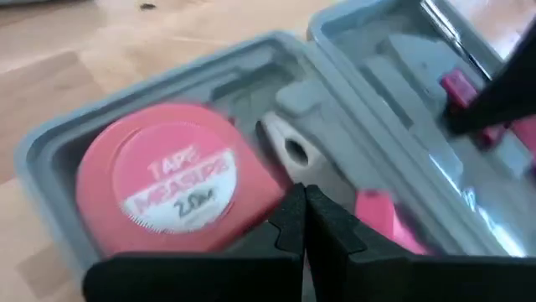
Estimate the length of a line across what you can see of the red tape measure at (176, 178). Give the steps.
True size ≈ 5.6 cm
Endpoints: (94, 238), (239, 134)
Apparent size = √((239 - 94)² + (238 - 134)²) = 178 px
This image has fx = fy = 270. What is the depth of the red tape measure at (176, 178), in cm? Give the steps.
Distance from the camera = focal length · true size / apparent size = 270 · 5.6 / 178 = 8.5 cm
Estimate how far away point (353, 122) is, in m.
0.13
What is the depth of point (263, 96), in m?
0.13
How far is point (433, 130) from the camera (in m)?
0.15
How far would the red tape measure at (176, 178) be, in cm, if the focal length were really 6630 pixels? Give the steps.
Distance from the camera = focal length · true size / apparent size = 6630 · 5.6 / 178 = 208.6 cm
